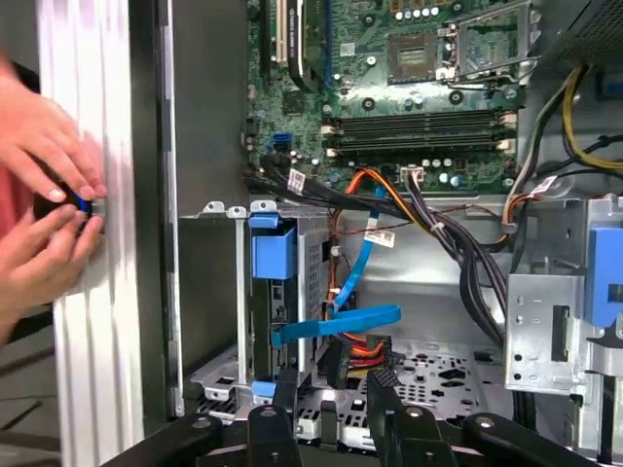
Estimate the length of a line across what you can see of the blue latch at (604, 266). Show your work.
Actual size ≈ 4.6 cm
Endpoints: (604, 228), (604, 327)
Size in pixels = 327 - 228 = 99 px
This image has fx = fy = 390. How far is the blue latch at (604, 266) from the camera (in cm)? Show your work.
Depth = focal length · actual size / size in pixels = 390 · 4.6 / 99 = 18.1 cm
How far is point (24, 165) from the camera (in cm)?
40.7
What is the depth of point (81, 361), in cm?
49.6
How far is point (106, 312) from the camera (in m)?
0.479
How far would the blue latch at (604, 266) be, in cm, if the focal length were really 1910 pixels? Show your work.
Depth = focal length · actual size / size in pixels = 1910 · 4.6 / 99 = 88.7 cm
